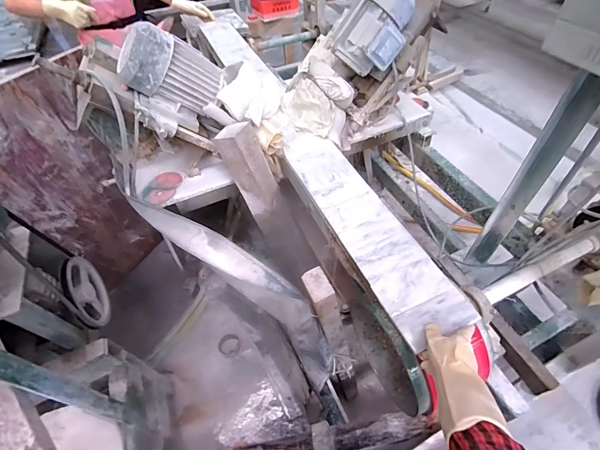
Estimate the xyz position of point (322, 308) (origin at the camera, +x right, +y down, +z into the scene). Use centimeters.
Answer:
(5.0, 17.7, 68.1)

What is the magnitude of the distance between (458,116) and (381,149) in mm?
892

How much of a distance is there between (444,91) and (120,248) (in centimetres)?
249.7

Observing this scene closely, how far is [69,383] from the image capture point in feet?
2.231

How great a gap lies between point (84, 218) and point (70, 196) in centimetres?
11.9

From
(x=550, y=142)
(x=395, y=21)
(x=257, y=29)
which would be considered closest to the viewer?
(x=550, y=142)

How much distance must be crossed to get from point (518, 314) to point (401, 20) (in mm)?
1101

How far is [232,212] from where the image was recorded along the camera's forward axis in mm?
1576

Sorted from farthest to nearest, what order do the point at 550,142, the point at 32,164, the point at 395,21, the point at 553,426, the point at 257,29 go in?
the point at 257,29
the point at 553,426
the point at 32,164
the point at 395,21
the point at 550,142

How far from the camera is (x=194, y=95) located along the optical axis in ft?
2.672

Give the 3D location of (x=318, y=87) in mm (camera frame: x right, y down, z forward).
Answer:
(58, -410, 939)

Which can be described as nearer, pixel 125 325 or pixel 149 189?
pixel 149 189

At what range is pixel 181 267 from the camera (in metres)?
1.583

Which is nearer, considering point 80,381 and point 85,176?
point 80,381

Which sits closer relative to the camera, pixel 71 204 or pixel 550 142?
pixel 550 142

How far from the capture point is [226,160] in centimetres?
88.1

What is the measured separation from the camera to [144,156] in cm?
105.7

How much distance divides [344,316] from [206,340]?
2.275ft

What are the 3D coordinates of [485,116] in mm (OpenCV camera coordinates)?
(1392, -816, 2334)

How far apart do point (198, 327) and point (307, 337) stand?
71.9cm

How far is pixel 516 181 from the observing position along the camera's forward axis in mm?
804

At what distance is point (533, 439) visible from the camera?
3.558 feet

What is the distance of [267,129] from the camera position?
88.7cm
